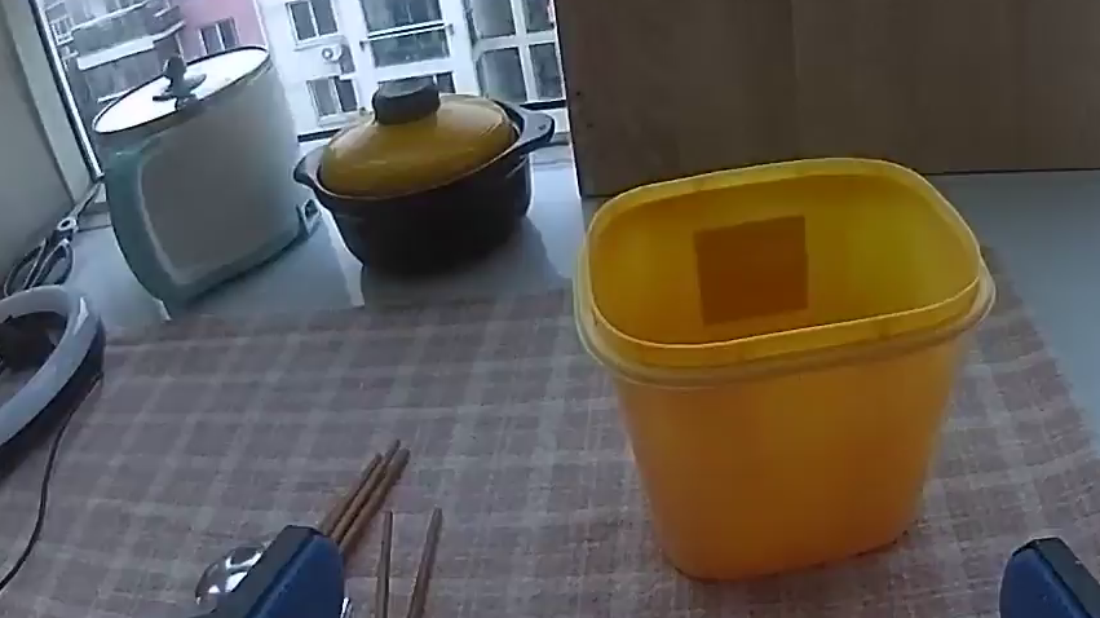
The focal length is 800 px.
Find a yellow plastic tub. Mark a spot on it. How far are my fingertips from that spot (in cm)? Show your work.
Where the fingertips would meet: pixel (670, 520), depth: about 12.9 cm
Yellow plastic tub: pixel (791, 444), depth: about 27.2 cm
Forward = object depth - fingertip depth = 27.2 - 12.9 = 14.3 cm
Right of the fingertips: about 4.3 cm
Down from the fingertips: about 1.3 cm
Distance = sqrt(forward^2 + right^2 + down^2) = sqrt(14.3^2 + 4.3^2 + 1.3^2) = 15.0 cm
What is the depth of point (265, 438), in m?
0.430
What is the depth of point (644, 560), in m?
0.348
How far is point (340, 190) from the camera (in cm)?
52.2
